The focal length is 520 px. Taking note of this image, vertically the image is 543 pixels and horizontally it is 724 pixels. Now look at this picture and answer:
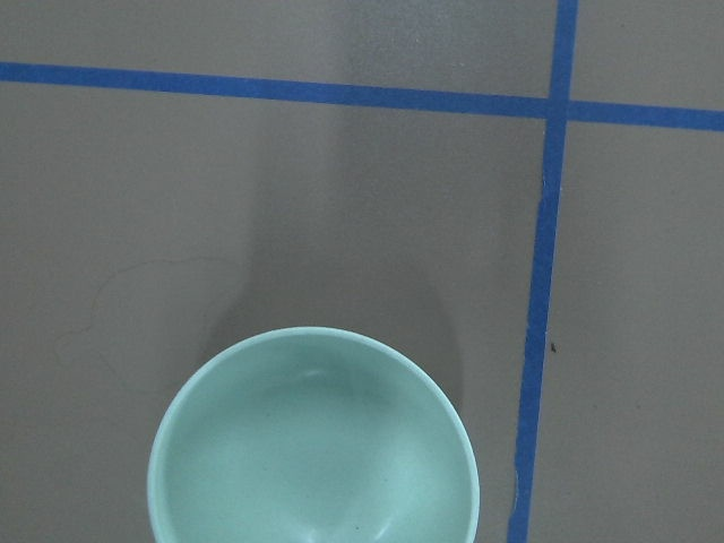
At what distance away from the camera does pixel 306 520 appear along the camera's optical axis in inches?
10.14

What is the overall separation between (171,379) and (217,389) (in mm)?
56

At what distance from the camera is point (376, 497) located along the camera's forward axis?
25.7cm

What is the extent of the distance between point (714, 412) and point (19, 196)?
1.222 ft

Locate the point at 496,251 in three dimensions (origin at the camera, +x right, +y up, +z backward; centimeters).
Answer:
(6.7, 0.9, -26.2)

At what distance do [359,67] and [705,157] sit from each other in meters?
0.177

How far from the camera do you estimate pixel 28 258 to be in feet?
0.902

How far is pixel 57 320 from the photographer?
0.274m

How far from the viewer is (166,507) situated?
0.217m

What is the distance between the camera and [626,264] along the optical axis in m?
0.259

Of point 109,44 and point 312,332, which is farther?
point 109,44

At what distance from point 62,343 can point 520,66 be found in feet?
0.905

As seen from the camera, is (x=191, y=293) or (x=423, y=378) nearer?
(x=423, y=378)

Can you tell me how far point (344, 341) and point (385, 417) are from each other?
66 millimetres

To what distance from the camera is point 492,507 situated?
0.866 feet

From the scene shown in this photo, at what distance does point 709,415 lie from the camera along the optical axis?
0.845 feet

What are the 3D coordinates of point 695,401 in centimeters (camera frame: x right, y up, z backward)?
(16.5, -6.5, -25.8)

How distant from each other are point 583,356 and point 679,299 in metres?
0.055

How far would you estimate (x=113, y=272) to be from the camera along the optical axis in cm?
27.2

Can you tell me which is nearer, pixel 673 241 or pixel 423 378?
pixel 423 378

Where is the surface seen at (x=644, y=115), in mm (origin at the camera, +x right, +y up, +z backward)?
(139, 76, -258)
